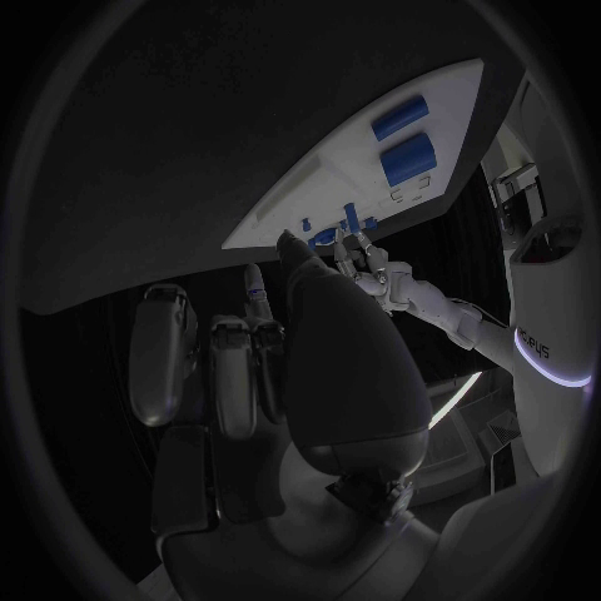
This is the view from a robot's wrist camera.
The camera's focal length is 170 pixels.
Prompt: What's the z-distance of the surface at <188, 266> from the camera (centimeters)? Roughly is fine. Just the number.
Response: 29

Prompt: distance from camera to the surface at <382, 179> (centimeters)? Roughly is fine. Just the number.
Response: 20

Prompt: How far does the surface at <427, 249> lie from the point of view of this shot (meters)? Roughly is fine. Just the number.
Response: 1.06

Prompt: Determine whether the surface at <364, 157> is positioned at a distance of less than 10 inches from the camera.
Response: yes

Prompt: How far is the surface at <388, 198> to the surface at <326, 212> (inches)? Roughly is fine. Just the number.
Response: 6

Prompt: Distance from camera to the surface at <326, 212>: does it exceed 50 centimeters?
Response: no

